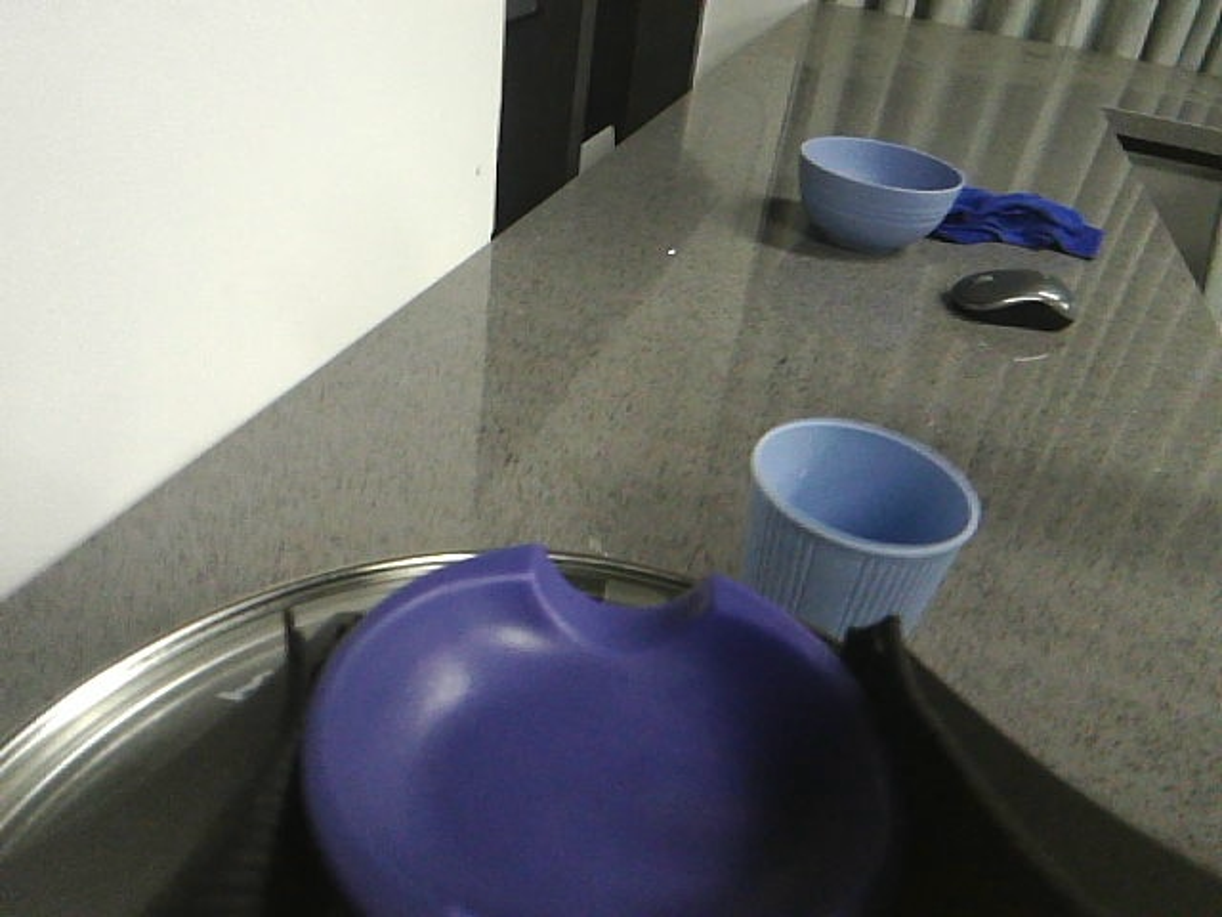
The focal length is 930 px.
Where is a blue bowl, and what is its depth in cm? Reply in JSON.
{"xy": [881, 190], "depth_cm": 77.6}
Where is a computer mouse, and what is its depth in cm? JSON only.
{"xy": [1011, 298], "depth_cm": 73.1}
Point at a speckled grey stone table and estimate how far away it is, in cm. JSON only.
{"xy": [631, 363], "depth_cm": 61.1}
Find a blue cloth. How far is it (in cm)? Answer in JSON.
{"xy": [1024, 220], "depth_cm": 91.3}
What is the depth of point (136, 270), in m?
0.389
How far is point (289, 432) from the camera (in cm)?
48.8
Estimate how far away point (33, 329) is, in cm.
34.9
